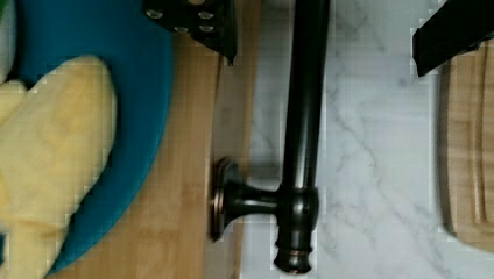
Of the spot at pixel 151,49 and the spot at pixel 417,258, the spot at pixel 417,258 is lower.
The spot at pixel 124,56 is 14.3 cm above the work surface.
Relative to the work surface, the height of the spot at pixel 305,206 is 9.2 cm.
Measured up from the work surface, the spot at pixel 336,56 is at 0.0 cm.
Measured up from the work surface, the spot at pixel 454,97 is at 1.7 cm.
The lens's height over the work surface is 31.4 cm.
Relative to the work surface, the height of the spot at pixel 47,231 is 16.8 cm.
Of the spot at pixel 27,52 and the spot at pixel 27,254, the spot at pixel 27,52 is lower.
